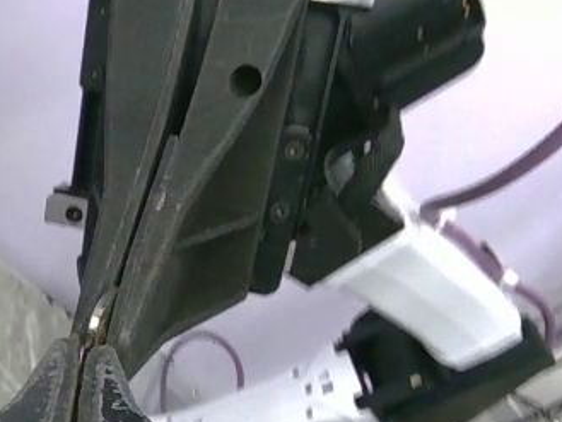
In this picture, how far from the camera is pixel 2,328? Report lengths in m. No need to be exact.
0.76 m
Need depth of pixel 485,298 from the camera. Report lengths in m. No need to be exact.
0.46 m
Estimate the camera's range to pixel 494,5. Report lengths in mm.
706 mm
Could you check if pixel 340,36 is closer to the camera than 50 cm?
yes
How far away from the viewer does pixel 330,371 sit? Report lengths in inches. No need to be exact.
22 in
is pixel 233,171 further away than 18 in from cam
no
